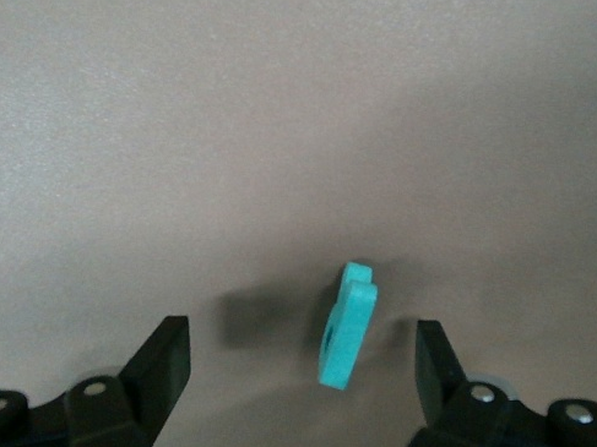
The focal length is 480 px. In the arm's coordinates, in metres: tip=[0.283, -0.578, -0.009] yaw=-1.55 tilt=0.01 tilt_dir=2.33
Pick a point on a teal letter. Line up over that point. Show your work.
Teal letter: pixel (348, 326)
Going straight down, the gripper lands at: (302, 350)
Error right in the picture: about 0.015 m
Error up in the picture: about 0.020 m
Picture right, in the arm's axes = (cos(yaw), sin(yaw)) = (cos(-1.55), sin(-1.55)) = (0.021, -1.000)
Picture up, in the arm's axes = (-sin(yaw), cos(yaw)) = (1.000, 0.021)
Move = error right * picture right + error up * picture up = 0.015 * (0.021, -1.000) + 0.020 * (1.000, 0.021) = (0.020, -0.015) m
Goal = tip + move = (0.283, -0.578) + (0.020, -0.015) = (0.303, -0.593) m
Distance to move = sqrt(0.020^2 + (-0.015)^2) = 0.025 m
Already lined up (within 0.02 m)? 0.025 >= 0.02, so no
